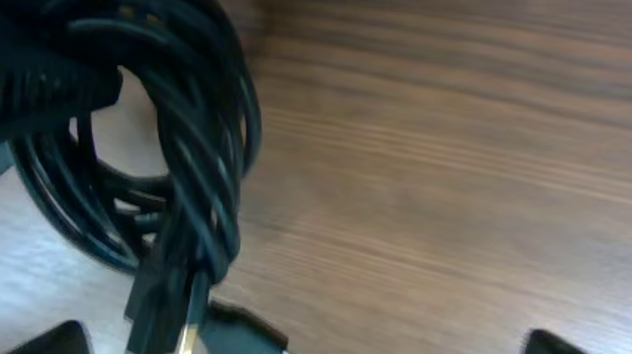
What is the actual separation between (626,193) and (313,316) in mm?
141

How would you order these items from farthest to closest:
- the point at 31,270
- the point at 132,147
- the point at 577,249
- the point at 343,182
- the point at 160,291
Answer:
the point at 31,270 → the point at 132,147 → the point at 343,182 → the point at 577,249 → the point at 160,291

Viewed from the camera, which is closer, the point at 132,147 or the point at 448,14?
the point at 448,14

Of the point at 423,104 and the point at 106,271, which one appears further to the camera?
the point at 106,271

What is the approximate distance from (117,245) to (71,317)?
14.3cm

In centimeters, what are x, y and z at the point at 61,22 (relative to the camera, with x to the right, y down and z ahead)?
(-8.3, -5.0, 15.5)

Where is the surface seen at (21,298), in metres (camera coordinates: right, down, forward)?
(-0.181, 0.075, 0.291)

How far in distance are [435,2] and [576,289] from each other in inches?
5.10

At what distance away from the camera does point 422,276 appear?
211 mm

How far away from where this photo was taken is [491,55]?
195 millimetres

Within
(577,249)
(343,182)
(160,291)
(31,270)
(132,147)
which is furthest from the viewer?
(31,270)

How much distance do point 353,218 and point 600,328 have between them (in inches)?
4.24

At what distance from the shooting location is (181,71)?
15.9 cm

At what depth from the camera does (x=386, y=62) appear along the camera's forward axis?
0.208 m

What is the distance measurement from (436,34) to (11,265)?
279mm

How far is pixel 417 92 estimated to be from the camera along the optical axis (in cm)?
20.5

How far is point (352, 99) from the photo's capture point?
8.43 inches

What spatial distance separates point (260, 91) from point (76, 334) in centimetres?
15.8

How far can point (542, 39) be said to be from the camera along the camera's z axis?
0.188 m

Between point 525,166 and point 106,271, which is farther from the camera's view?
point 106,271

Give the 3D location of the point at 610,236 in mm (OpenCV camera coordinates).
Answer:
(114, 23, 186)

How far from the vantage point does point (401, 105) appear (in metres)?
0.208

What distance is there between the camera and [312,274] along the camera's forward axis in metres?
0.227
